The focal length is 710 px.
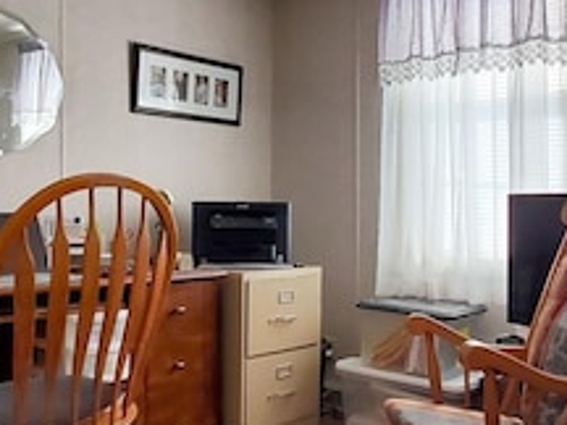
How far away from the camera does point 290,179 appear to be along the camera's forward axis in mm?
3761

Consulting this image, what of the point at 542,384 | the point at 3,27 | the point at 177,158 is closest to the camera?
the point at 542,384

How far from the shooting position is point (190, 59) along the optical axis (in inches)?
133

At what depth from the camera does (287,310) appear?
302 cm

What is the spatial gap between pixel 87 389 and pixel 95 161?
1.31 metres

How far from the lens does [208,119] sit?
138 inches

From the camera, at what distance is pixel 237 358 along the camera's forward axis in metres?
2.88

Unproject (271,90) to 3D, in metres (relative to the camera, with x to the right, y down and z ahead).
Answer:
(-0.06, -0.67, 3.82)

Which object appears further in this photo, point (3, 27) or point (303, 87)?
point (303, 87)

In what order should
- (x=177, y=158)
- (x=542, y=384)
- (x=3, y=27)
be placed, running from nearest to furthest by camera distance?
(x=542, y=384) → (x=3, y=27) → (x=177, y=158)

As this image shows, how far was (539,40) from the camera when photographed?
9.09 feet

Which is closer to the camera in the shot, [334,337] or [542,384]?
[542,384]

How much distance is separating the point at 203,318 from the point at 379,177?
1114 millimetres

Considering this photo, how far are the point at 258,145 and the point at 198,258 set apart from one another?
33.8 inches

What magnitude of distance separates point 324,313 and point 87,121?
149 centimetres

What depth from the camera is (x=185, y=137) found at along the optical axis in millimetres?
3401

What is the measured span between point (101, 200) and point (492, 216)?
1650mm

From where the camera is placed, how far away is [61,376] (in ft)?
6.88

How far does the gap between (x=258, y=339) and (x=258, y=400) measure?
0.80 feet

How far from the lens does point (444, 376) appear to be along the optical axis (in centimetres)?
282

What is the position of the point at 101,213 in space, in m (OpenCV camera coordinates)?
(-0.76, 0.00, 2.99)

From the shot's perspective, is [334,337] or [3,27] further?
[334,337]

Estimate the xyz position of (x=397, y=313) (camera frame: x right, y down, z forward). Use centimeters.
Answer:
(48, 42, 301)
